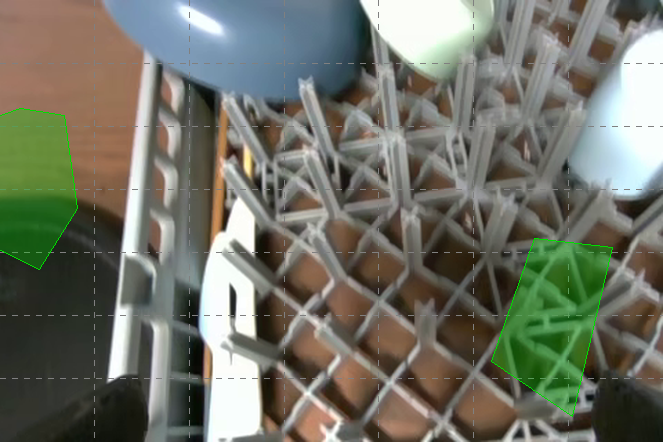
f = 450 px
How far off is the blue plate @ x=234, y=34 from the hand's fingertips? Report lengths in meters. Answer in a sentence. The blue plate @ x=234, y=34 is 0.253 metres away.
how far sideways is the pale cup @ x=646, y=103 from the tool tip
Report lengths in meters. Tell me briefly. 0.151 metres right to line up with the pale cup @ x=646, y=103.
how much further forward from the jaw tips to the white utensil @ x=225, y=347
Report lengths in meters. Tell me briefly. 0.125 metres more.
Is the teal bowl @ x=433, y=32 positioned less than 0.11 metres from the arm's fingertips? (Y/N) N.
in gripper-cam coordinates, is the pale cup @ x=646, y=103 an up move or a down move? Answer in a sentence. It's up.
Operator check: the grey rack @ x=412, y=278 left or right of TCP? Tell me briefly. The grey rack @ x=412, y=278? right.
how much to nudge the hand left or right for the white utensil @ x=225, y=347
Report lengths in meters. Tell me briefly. Roughly 0.077 metres left.
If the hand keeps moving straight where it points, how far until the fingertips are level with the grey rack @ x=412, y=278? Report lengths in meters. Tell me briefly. 0.209 metres or so.
